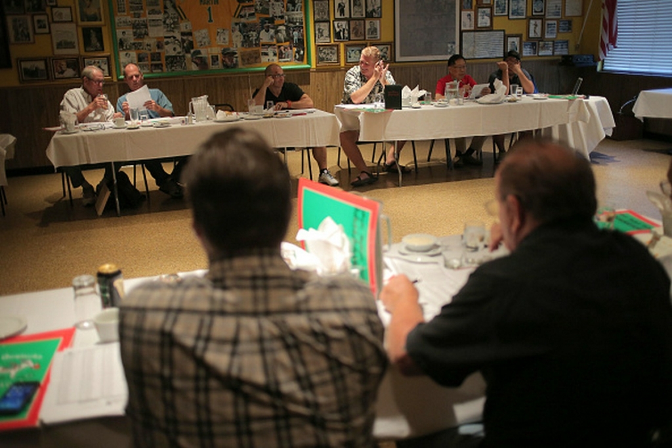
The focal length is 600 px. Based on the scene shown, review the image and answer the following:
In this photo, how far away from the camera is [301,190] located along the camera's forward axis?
6.51ft

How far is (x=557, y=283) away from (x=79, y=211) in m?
5.25

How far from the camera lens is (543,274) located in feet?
3.80

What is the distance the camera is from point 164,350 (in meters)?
1.02

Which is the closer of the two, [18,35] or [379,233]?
[379,233]

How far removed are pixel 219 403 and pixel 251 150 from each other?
45 centimetres

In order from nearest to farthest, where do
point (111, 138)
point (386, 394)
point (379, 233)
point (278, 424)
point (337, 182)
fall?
1. point (278, 424)
2. point (386, 394)
3. point (379, 233)
4. point (111, 138)
5. point (337, 182)

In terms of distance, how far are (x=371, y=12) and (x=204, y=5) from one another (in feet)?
7.49

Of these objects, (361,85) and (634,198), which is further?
(361,85)

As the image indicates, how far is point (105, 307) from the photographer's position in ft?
5.66

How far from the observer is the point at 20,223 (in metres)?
5.25

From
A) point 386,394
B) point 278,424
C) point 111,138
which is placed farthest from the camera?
point 111,138

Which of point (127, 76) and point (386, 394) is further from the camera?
point (127, 76)

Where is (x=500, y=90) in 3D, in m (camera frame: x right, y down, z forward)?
(1.61, -1.31, 5.92)

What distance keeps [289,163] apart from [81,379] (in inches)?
242

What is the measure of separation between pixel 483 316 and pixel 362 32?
7.77 m

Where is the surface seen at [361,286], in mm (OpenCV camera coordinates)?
(49, 121, 1177)

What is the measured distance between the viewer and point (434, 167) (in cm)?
686

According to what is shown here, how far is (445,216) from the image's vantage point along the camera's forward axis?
4.86 metres

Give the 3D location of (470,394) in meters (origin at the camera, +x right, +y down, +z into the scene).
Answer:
(0.34, 0.44, 1.55)

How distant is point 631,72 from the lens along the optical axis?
8.43 m

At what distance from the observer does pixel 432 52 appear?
8703mm

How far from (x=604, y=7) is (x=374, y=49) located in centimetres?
457
